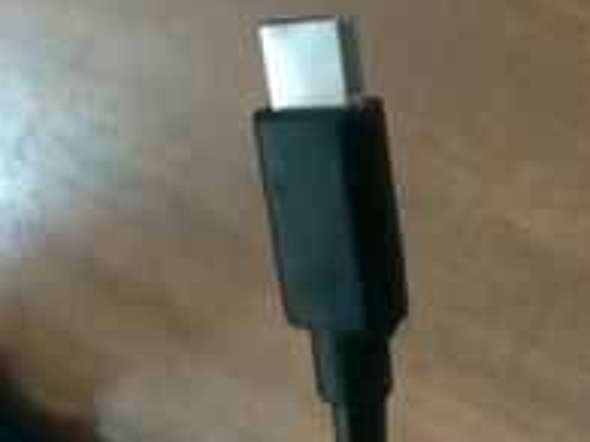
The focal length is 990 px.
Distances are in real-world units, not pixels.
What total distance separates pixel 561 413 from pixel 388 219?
24.3 centimetres

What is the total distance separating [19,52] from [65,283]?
0.089m

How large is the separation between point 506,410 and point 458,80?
0.107m

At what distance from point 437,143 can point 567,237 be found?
0.168 feet

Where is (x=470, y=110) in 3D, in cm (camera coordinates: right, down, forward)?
(5.7, -3.5, 31.0)

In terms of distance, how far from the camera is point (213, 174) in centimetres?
35.1

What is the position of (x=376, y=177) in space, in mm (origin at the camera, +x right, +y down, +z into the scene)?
(7, -4, 82)

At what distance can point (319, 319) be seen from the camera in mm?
85

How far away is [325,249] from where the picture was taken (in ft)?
0.271

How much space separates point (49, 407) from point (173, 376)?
58 mm

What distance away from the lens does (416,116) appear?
12.52 inches

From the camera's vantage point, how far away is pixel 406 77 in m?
0.318

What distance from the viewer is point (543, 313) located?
0.306 meters

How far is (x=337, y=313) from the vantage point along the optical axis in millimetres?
85

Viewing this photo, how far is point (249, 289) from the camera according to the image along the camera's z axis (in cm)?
34.9

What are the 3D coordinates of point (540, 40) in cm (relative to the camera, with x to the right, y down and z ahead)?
(7.7, -5.6, 29.9)

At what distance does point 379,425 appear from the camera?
0.090 meters
